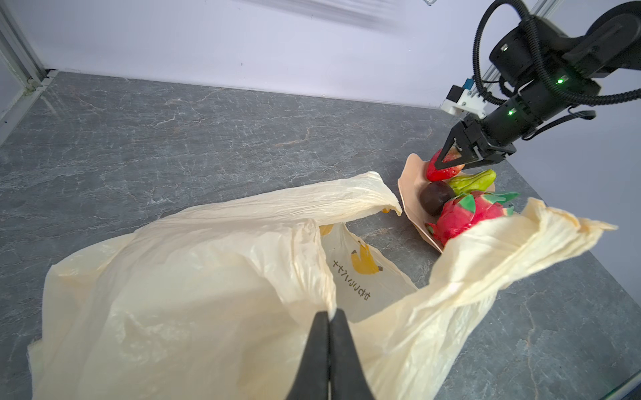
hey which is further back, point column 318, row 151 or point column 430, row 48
point column 430, row 48
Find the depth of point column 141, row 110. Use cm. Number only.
44.5
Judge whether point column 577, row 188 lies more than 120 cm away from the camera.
no
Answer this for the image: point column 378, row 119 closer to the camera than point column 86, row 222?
no
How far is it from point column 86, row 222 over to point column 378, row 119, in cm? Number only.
63.0
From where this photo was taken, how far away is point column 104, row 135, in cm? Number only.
39.1
